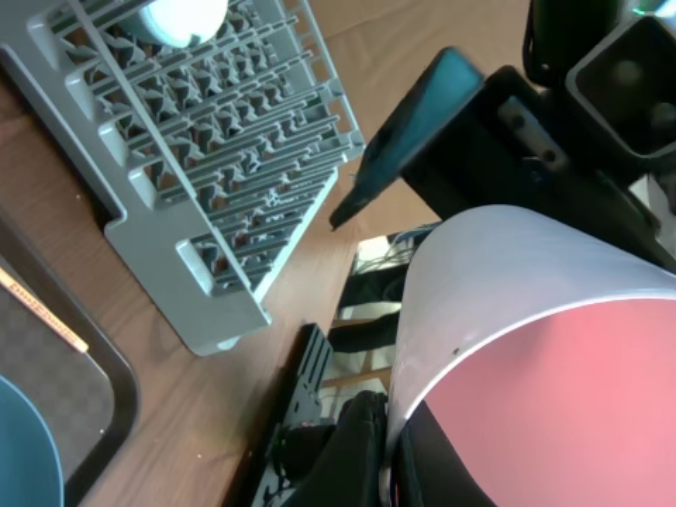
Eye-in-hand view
The difference in camera distance, the surface at 316,144 minus the surface at 487,314, is 0.661m.
The difference in camera distance, the surface at 185,196 minus the surface at 42,476, is 0.100m.
The difference in camera distance, the surface at 142,80 minus the surface at 399,155, is 0.336m.
The estimated distance from the surface at 58,265 to the surface at 185,196 is 0.111m.
Seen from the camera, the surface at 58,265 lies at a depth of 0.386m.
The vector from the surface at 142,80 to the surface at 316,144 has a length of 0.293m.
